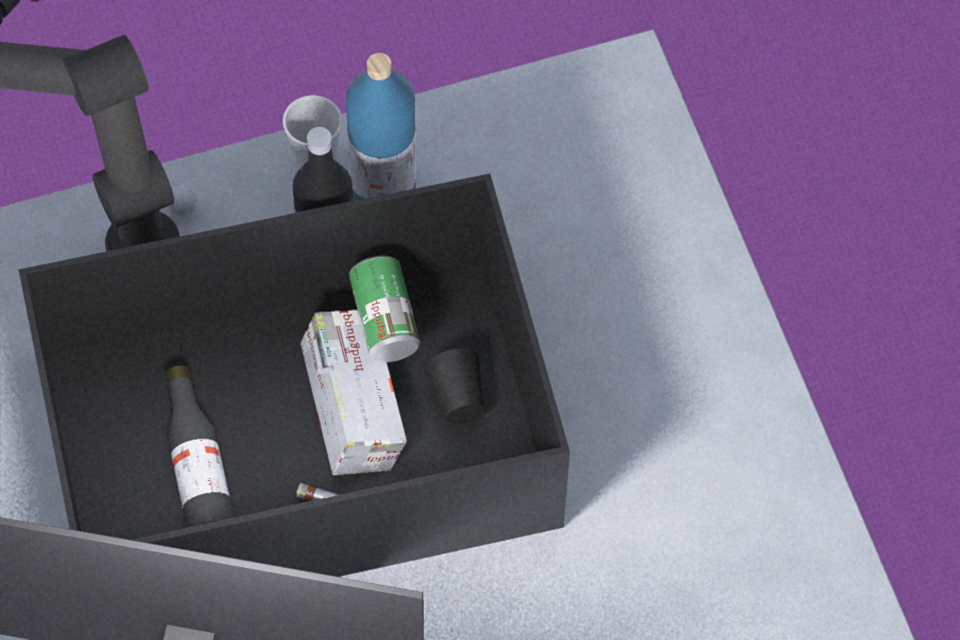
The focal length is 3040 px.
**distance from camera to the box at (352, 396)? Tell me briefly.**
381 centimeters.

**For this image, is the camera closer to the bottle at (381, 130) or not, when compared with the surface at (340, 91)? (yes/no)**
yes

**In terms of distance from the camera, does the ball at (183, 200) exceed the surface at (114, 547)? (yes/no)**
yes

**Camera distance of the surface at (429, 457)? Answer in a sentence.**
The depth is 387 centimeters.

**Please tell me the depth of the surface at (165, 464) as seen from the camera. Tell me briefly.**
Approximately 386 centimeters.

